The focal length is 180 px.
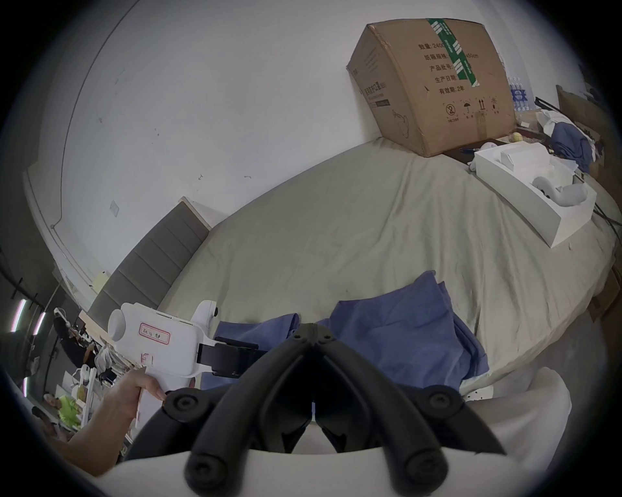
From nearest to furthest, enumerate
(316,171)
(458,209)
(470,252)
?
(470,252) → (458,209) → (316,171)

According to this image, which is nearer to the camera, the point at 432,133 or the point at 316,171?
the point at 432,133

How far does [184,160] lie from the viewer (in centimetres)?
110.1

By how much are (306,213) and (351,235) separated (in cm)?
24.6

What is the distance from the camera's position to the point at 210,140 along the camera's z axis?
1.021 m

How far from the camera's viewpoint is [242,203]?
1.338 meters

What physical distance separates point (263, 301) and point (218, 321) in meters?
0.154

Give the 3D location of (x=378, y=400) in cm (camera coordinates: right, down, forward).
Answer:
(2.2, 4.9, 4.4)

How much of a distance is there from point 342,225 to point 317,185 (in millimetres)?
396

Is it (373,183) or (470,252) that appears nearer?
(470,252)

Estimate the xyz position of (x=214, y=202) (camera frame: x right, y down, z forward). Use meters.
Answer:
(-0.778, -0.373, 1.337)

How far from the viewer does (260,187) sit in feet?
4.102

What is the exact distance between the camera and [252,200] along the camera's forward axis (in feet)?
4.263

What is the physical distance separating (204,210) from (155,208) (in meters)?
0.620

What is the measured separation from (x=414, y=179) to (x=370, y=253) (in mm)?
285

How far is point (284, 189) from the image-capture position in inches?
39.99

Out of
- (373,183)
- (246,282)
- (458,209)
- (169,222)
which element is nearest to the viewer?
(458,209)

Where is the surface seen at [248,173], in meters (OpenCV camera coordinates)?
(-0.436, -0.529, 1.189)

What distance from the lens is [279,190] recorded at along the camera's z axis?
106.7 centimetres

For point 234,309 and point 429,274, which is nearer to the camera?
point 429,274

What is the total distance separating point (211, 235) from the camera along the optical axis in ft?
4.009

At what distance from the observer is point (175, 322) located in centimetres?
15.7

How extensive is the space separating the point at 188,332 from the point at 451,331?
10.64 inches
